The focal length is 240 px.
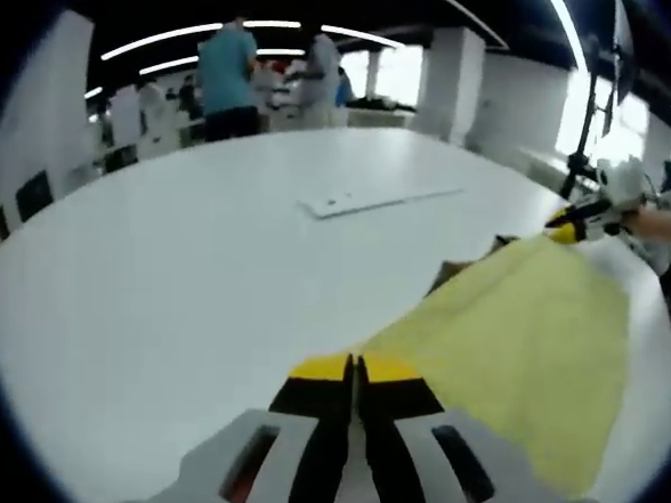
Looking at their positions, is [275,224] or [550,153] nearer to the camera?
[275,224]

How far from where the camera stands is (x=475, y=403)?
0.102 m

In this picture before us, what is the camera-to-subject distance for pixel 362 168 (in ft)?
1.402

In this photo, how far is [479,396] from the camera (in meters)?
0.105

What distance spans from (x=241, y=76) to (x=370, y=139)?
1255mm

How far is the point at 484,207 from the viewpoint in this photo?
332mm

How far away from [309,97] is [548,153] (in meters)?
3.786

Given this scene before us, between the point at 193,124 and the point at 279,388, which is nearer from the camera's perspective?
the point at 279,388

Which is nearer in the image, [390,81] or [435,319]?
[435,319]

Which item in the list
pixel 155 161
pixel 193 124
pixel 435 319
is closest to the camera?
pixel 435 319

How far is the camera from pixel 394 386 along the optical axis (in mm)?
79

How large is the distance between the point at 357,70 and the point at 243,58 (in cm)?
478.2

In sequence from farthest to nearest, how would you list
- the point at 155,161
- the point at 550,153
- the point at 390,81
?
the point at 390,81
the point at 550,153
the point at 155,161

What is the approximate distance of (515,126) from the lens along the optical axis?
286.6 cm

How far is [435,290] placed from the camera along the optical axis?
0.586 ft

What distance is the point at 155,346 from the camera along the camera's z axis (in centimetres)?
12.6

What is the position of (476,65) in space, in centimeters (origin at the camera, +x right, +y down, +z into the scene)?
(228.7, -315.9, 263.4)

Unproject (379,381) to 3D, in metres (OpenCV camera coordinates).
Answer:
(0.016, 0.051, 0.083)

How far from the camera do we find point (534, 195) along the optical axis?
1.427 ft

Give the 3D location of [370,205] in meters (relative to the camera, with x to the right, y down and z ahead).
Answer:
(0.043, -0.057, 0.298)

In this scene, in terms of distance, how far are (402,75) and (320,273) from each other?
537.8 centimetres

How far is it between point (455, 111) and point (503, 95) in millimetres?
1197

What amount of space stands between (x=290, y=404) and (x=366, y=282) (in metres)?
0.130
